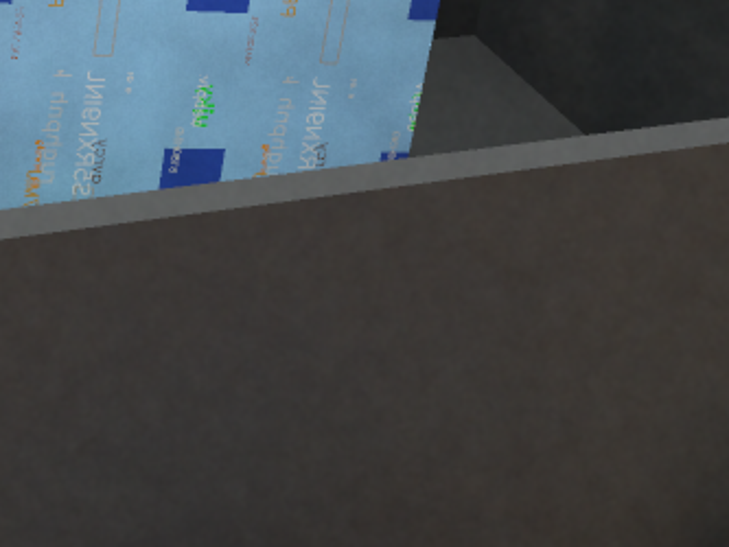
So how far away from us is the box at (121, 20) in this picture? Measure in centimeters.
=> 51.7cm
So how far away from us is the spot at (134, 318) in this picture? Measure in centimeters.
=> 37.1cm
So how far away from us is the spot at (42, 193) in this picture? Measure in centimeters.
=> 53.1cm
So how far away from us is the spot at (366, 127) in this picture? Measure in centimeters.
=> 55.7cm
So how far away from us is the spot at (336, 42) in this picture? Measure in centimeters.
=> 54.2cm
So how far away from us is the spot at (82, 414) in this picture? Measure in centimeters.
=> 37.8cm
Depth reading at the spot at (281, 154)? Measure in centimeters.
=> 55.1cm
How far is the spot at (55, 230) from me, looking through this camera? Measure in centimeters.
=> 35.3cm
